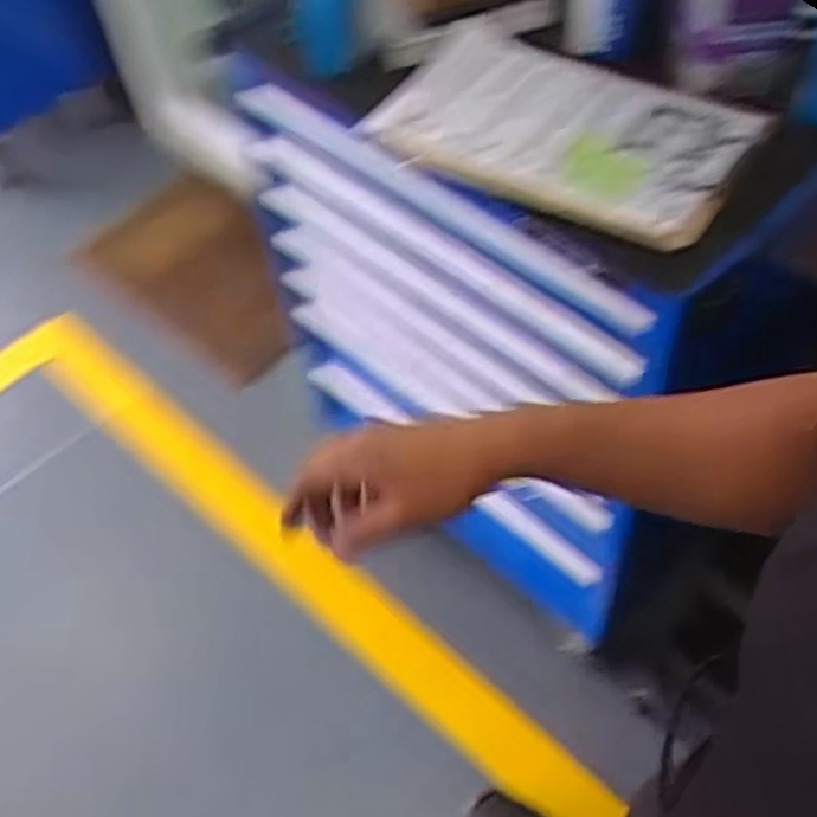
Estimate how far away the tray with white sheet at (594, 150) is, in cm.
89.4
